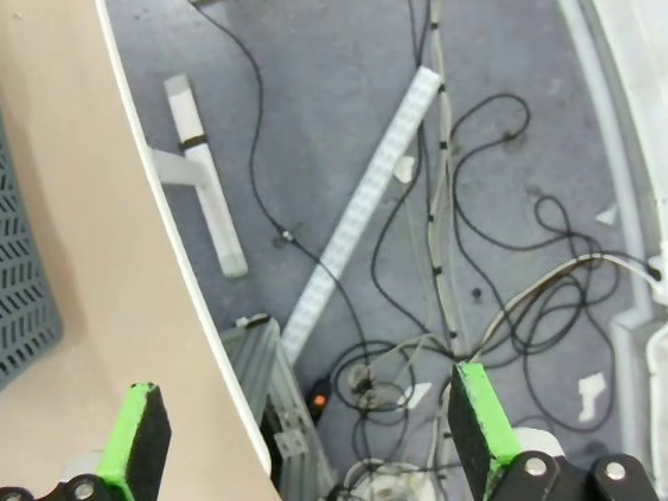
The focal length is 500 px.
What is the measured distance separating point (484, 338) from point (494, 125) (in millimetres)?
546

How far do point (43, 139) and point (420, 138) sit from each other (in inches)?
38.98

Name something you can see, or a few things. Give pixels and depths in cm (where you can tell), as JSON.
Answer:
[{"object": "white cable duct", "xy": [363, 209]}, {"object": "grey floor", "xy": [305, 77], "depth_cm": 118.8}]

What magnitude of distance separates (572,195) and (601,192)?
9.4 centimetres

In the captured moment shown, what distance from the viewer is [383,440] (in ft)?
4.23

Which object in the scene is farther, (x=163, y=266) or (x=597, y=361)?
(x=597, y=361)

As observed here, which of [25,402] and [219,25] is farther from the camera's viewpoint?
[219,25]

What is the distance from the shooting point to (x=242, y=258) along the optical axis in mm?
1222

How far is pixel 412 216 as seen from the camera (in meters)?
1.23

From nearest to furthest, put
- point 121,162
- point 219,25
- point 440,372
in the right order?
1. point 121,162
2. point 219,25
3. point 440,372

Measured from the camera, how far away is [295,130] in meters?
1.20

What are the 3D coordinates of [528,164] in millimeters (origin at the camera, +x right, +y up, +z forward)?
(495, 219, 1220)

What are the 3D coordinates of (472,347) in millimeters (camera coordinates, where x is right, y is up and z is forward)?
(359, -250, 1268)

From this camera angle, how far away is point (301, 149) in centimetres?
120.8

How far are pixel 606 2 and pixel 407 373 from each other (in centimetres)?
110.6

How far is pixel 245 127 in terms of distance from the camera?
1200mm

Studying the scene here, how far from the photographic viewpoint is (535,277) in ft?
4.11

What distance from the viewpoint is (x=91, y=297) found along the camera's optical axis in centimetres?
35.4
